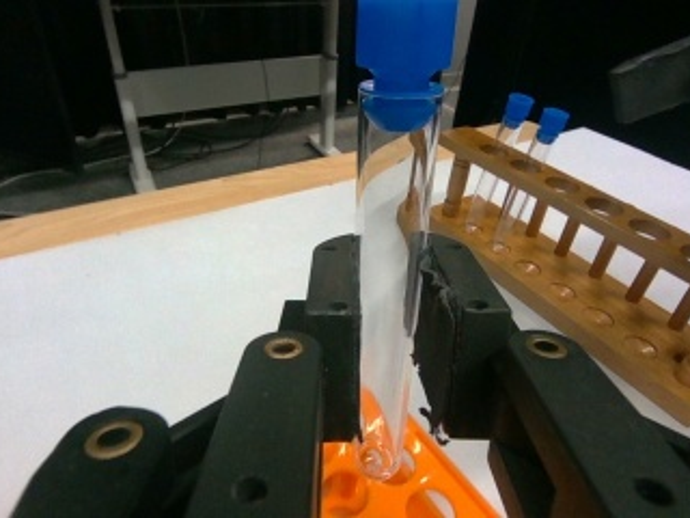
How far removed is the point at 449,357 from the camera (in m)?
0.08

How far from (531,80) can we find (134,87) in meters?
1.24

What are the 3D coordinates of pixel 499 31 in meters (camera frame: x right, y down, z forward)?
(0.446, -0.659, 1.352)

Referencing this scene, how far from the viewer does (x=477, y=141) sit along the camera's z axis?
0.36 m

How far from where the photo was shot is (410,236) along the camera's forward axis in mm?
78

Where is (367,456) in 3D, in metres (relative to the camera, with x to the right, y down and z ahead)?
(0.005, 0.044, 0.104)

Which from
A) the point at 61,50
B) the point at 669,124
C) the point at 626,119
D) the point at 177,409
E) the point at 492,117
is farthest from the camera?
the point at 61,50

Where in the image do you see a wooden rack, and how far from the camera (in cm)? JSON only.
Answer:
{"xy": [630, 292], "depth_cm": 32.3}

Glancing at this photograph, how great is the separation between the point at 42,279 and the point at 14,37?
53.79 inches

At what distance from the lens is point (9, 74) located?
1385mm

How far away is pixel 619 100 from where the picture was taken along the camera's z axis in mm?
206

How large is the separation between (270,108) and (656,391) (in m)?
2.23

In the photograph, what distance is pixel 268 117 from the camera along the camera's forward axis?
230.3cm

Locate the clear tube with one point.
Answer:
(387, 281)

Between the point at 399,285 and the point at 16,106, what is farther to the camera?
the point at 16,106

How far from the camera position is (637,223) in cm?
27.7

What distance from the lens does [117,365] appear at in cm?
27.5

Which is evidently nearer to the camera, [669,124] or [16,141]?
[669,124]
